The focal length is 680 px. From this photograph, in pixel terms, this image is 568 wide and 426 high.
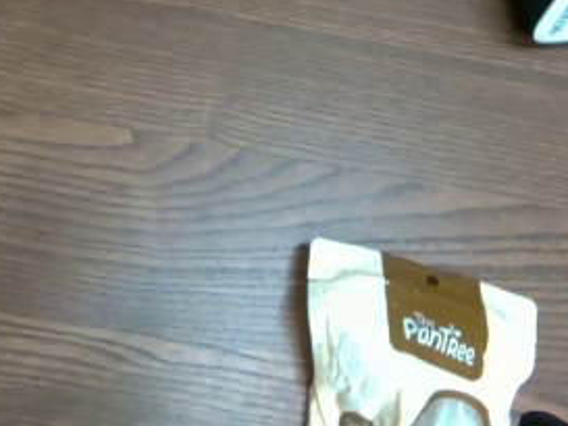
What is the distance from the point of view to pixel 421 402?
381 mm

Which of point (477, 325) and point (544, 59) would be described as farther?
point (544, 59)

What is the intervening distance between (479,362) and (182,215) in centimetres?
19.1

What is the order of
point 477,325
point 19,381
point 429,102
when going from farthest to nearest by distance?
point 429,102
point 477,325
point 19,381

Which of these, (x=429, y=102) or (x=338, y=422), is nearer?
(x=338, y=422)

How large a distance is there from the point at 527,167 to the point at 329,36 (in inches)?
6.08

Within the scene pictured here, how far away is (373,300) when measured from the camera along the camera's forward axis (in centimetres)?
39.0

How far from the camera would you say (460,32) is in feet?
1.557

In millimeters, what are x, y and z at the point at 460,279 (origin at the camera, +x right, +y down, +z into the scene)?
(106, 41, 436)

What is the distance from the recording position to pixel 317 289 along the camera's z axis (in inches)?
15.40

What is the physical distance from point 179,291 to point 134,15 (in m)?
0.177

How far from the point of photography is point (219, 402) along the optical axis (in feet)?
1.285

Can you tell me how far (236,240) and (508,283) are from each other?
175mm

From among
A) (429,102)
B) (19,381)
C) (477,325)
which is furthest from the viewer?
(429,102)

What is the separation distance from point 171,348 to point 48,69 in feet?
0.608

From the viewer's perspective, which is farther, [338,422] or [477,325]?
[477,325]

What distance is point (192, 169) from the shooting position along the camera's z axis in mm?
412

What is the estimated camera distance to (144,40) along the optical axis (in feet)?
1.372

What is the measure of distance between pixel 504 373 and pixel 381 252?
100 mm

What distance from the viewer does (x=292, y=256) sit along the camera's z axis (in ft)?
1.372

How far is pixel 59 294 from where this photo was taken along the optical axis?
14.90 inches

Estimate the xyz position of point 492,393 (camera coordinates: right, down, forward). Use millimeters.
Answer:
(118, 105, 415)

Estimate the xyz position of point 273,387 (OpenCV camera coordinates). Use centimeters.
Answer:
(-0.7, 10.2, 40.1)
